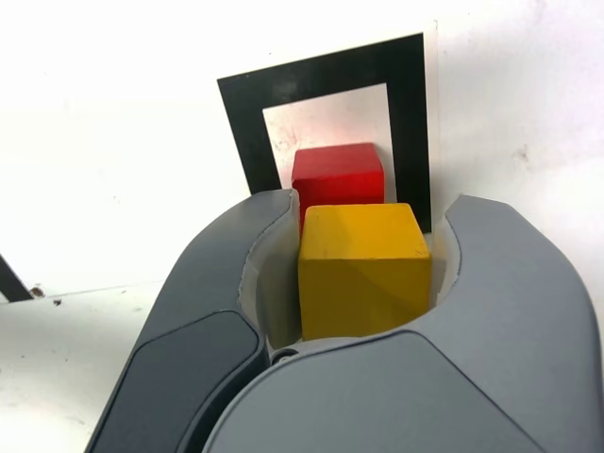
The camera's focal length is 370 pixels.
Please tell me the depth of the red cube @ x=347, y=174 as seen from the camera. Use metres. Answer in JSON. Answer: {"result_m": 0.157}
